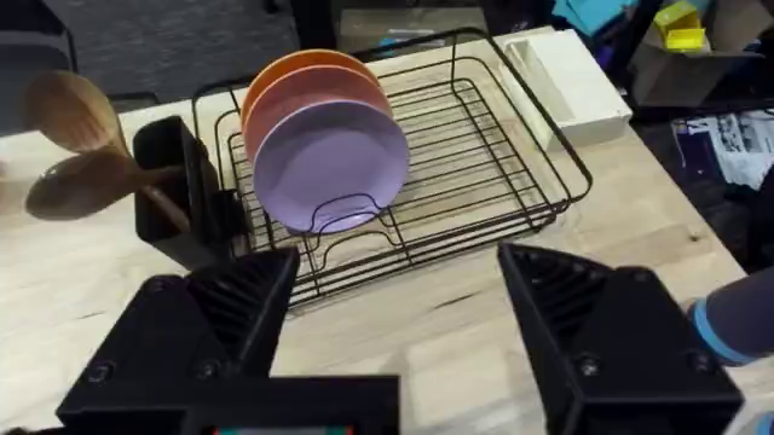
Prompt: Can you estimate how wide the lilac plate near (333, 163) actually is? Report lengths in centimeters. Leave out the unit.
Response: 17.4

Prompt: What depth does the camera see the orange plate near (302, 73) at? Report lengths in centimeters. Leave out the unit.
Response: 45.9

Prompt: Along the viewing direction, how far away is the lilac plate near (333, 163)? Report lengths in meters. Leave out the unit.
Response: 0.504

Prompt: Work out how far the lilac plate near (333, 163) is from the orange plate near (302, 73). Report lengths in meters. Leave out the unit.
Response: 0.103

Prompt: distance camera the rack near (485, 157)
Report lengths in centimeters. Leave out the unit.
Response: 61.2

